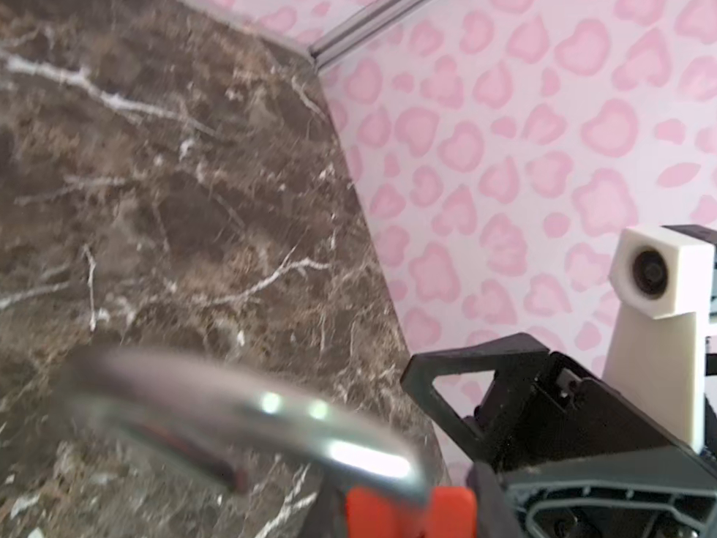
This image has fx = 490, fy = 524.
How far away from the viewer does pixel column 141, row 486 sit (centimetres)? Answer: About 35.4 centimetres
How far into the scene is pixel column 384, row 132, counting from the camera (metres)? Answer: About 0.770 metres
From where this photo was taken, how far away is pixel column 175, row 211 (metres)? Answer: About 0.439 metres
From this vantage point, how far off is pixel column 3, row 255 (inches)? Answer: About 12.8 inches
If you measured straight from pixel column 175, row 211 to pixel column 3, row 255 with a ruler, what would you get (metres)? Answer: About 0.135 metres
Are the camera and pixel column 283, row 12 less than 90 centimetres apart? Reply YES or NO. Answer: YES
